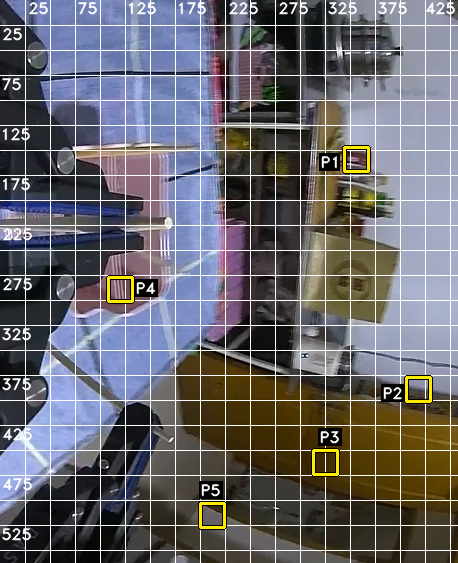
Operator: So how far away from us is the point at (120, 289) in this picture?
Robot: 0.31 m
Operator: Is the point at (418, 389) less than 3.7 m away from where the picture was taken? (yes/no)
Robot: Yes
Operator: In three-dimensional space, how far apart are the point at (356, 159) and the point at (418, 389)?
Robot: 1.28 m
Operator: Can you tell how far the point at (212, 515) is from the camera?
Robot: 2.63 m
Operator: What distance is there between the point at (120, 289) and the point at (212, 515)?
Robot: 3.20 m
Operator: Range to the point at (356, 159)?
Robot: 1.37 m
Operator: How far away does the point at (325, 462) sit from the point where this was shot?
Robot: 1.68 m
